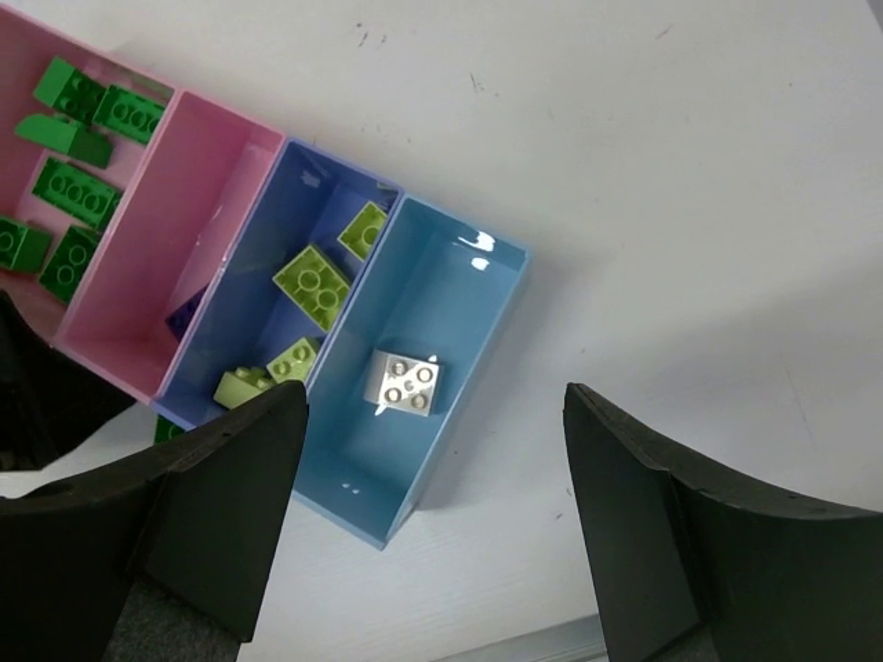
If an object sitting exactly at the photo's centre swapped places with the periwinkle bin located at (297, 207), which way would that object move, left or right? Format: JSON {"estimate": "left"}
Which way should the camera pan to bring the periwinkle bin located at (297, 207) to the middle of the frame: right or left? Format: JSON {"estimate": "left"}
